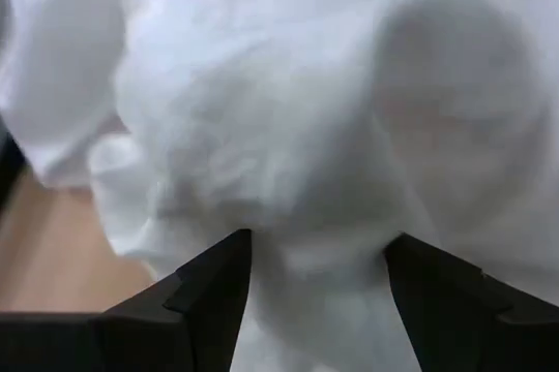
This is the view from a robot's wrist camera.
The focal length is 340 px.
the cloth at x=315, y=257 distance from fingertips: 0.7 cm
